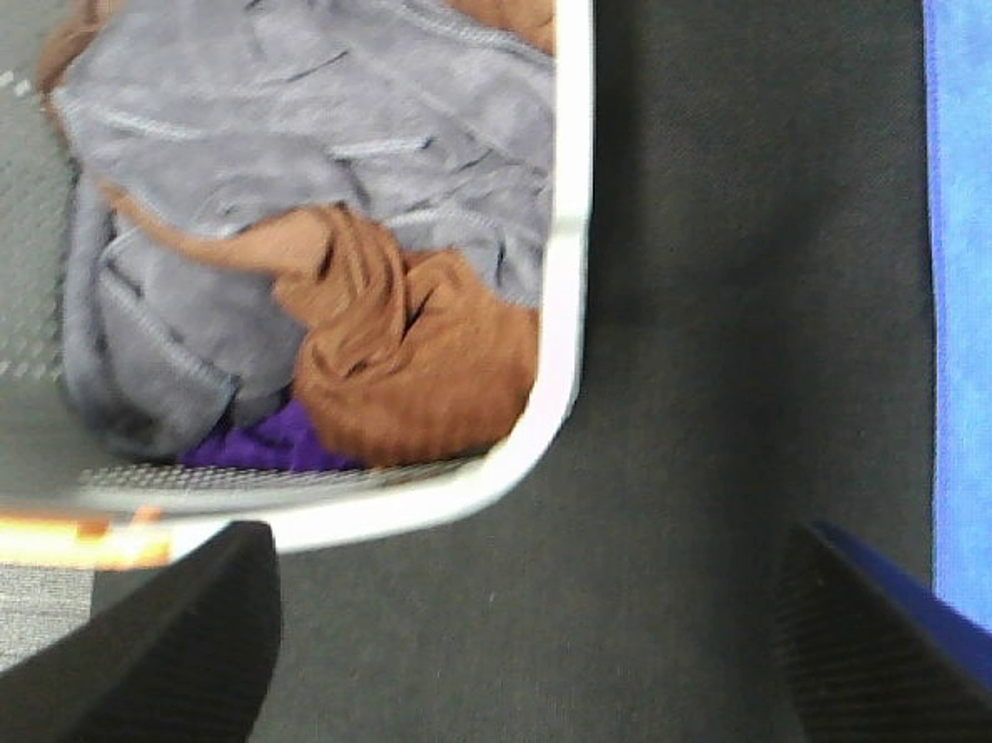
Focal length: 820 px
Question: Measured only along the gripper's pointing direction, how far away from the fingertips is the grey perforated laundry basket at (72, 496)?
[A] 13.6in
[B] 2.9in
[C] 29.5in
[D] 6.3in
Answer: [D] 6.3in

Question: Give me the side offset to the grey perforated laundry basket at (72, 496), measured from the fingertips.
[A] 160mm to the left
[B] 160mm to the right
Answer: [A] 160mm to the left

